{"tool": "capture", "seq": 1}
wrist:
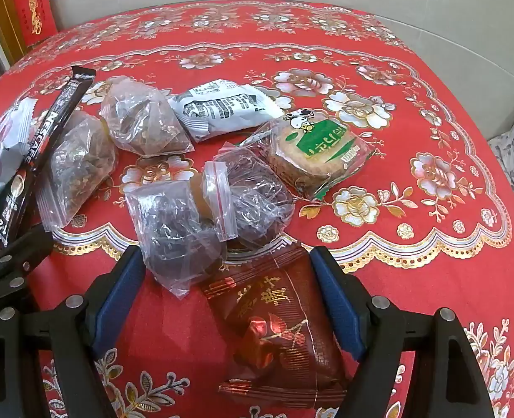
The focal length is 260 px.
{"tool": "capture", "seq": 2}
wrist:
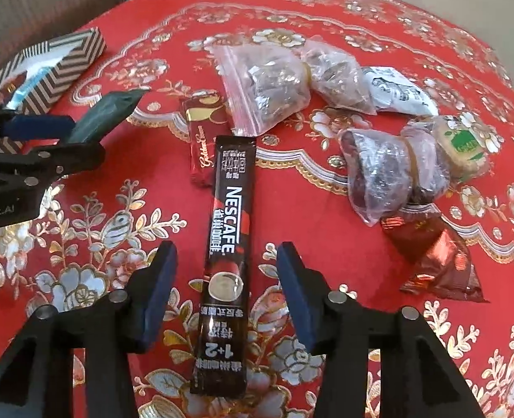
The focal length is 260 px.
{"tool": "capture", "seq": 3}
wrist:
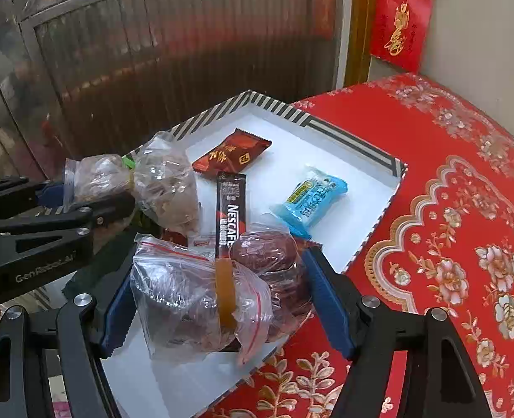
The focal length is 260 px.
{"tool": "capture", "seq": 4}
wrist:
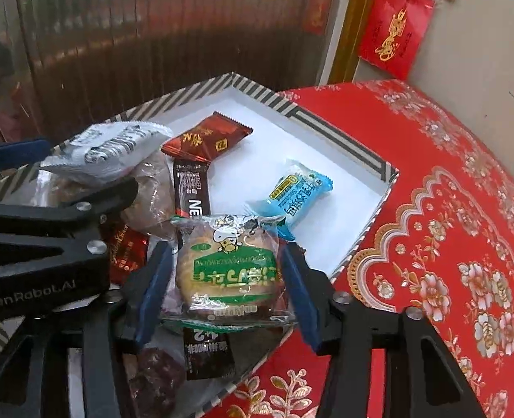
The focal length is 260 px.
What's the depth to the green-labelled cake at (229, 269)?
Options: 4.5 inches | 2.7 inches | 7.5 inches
4.5 inches
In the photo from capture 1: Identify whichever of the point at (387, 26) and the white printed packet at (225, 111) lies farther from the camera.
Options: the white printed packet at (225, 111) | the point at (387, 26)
the point at (387, 26)
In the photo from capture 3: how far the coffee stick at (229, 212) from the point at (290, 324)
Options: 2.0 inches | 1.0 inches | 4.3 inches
4.3 inches
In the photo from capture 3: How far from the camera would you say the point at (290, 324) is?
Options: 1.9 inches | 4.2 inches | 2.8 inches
4.2 inches
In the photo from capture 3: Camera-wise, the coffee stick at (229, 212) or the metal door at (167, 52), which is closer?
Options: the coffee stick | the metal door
the coffee stick
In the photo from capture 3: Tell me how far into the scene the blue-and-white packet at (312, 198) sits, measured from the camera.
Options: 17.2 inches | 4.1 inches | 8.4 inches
8.4 inches
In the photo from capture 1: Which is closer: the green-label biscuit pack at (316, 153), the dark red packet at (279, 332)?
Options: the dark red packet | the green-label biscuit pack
the dark red packet
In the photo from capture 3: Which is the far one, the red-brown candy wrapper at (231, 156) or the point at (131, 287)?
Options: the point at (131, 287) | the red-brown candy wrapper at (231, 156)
the red-brown candy wrapper at (231, 156)
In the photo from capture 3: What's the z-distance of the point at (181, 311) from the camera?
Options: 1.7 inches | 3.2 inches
3.2 inches
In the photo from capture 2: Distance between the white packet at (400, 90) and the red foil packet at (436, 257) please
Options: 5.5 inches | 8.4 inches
5.5 inches
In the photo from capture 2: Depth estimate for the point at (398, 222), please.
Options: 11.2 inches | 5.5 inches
5.5 inches
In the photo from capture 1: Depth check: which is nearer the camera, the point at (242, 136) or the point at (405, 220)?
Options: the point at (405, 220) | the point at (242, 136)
the point at (405, 220)
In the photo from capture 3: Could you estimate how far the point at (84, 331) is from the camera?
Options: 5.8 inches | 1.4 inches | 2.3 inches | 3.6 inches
2.3 inches
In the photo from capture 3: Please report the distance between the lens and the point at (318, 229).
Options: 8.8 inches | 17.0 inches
8.8 inches
